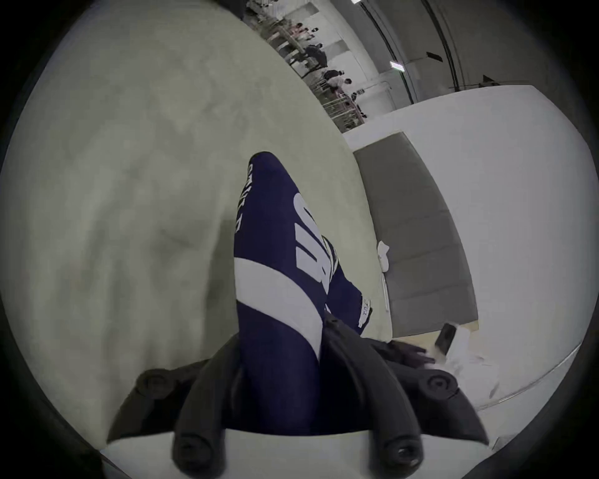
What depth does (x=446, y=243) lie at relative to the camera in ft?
1.885

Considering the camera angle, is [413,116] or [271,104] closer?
[271,104]

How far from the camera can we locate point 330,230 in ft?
1.069

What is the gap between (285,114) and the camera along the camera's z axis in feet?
1.015

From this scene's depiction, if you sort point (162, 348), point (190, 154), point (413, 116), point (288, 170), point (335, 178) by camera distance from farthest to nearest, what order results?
point (413, 116) > point (335, 178) > point (288, 170) > point (190, 154) > point (162, 348)

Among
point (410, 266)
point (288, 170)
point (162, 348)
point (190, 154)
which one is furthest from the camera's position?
point (410, 266)

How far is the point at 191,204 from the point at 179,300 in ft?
0.235

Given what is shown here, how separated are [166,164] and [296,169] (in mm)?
209

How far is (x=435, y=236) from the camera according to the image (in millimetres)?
610

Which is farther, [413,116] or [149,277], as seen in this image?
[413,116]

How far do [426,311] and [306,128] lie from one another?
2.470ft

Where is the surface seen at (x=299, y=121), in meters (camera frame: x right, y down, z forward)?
(-0.001, -0.286, 0.365)

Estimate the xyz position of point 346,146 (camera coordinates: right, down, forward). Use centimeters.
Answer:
(27.2, -54.5, 91.3)

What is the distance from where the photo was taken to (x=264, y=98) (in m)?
0.256

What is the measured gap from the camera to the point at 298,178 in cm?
27.4

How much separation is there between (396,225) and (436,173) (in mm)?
449

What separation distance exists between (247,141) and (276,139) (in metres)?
0.075

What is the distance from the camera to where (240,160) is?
0.175 m

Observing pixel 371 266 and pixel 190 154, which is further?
pixel 371 266

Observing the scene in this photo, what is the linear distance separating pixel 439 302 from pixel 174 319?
2.580ft

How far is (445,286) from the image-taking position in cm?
53.1

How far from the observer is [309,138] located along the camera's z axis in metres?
0.383

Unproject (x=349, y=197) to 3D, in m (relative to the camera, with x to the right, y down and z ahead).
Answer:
(0.154, -0.131, 0.526)
